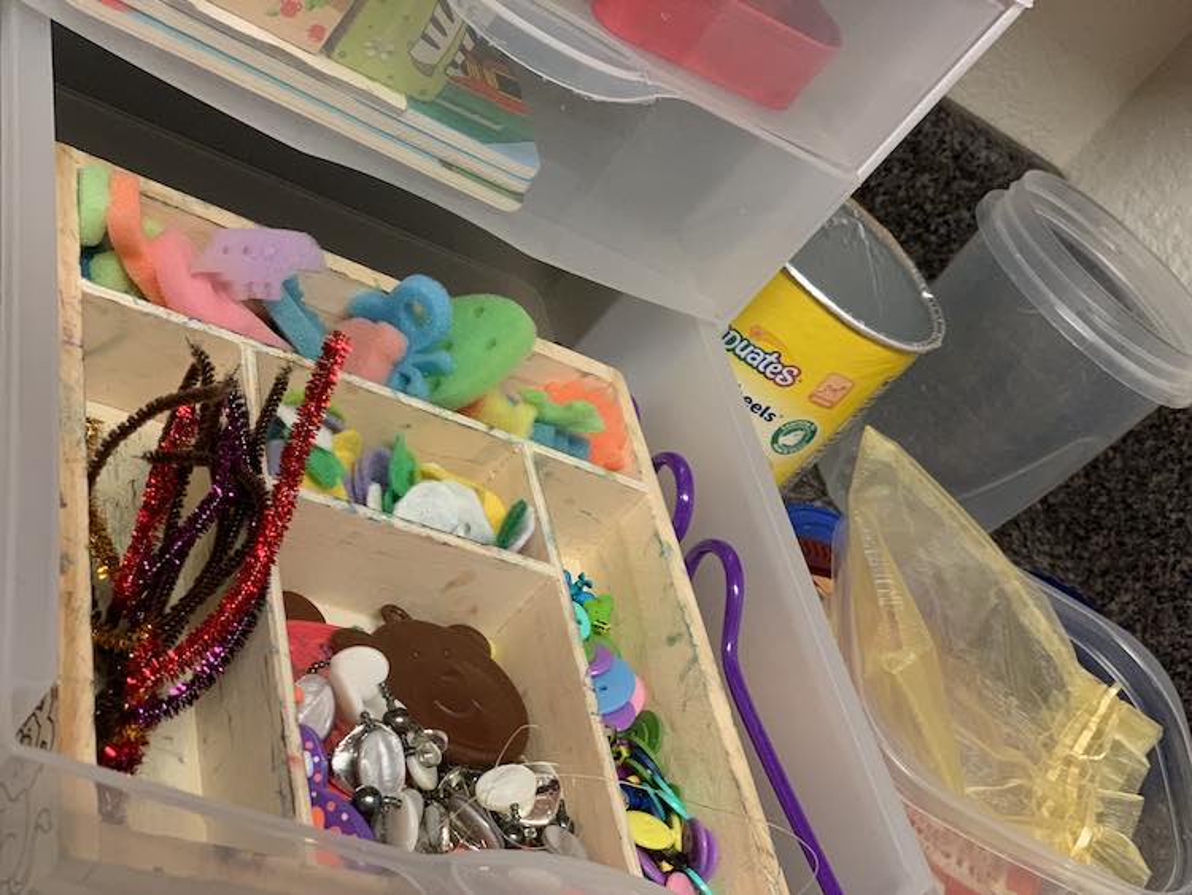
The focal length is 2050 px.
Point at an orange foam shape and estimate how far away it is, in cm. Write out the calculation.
Pixel: (131, 234)
Endpoints: (115, 170), (153, 302)
Span in the image = √((153 - 115)² + (302 - 170)²) = 137 px
True span ≈ 4.8 cm
Distance from the camera = focal length · true span / span in the image = 2050 · 4.8 / 137 = 71.8 cm
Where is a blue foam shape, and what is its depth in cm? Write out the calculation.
Pixel: (417, 328)
Endpoints: (399, 283), (429, 396)
Span in the image = √((429 - 399)² + (396 - 283)²) = 117 px
True span ≈ 4.5 cm
Distance from the camera = focal length · true span / span in the image = 2050 · 4.5 / 117 = 78.8 cm
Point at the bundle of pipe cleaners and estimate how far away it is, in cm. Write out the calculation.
Pixel: (167, 536)
Endpoints: (107, 765), (332, 333)
Span in the image = √((332 - 107)² + (765 - 333)²) = 487 px
True span ≈ 15.9 cm
Distance from the camera = focal length · true span / span in the image = 2050 · 15.9 / 487 = 66.9 cm
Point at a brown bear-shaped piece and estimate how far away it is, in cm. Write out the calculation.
Pixel: (448, 685)
Endpoints: (382, 625), (523, 751)
Span in the image = √((523 - 382)² + (751 - 625)²) = 189 px
True span ≈ 6.9 cm
Distance from the camera = focal length · true span / span in the image = 2050 · 6.9 / 189 = 74.8 cm
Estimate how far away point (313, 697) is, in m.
0.696
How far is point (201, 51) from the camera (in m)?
0.733
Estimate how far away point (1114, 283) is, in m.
0.965
